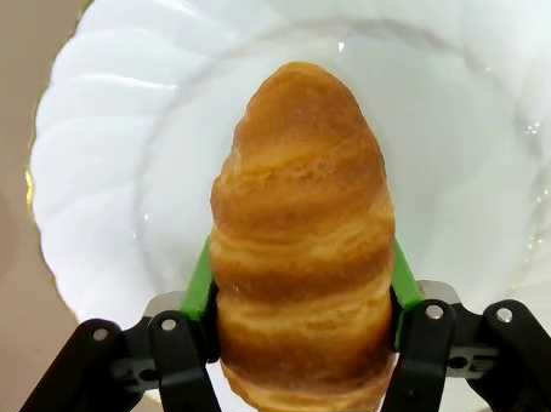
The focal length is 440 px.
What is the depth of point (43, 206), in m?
0.144
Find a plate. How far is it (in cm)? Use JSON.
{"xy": [125, 99], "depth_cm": 13.3}
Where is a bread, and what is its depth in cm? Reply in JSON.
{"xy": [300, 210], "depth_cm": 10.5}
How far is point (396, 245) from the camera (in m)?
0.132
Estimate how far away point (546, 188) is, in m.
0.131
